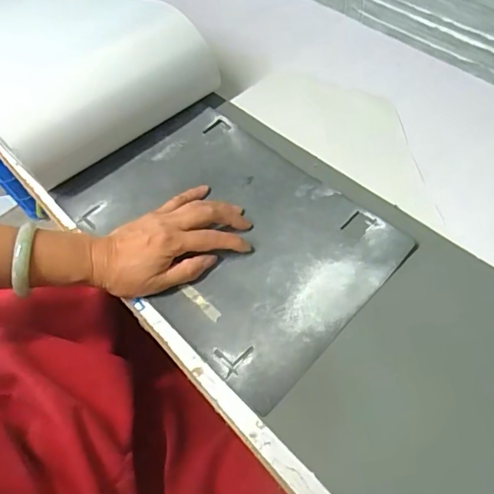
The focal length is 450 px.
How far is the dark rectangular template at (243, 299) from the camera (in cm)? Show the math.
Opposite edges: (118, 151), (321, 356)
Real size ≈ 32.0 cm
Size in the image = √((321 - 118)² + (356 - 151)²) = 289 px
Depth = focal length × real size / size in the image = 450 × 32.0 / 289 = 49.8 cm
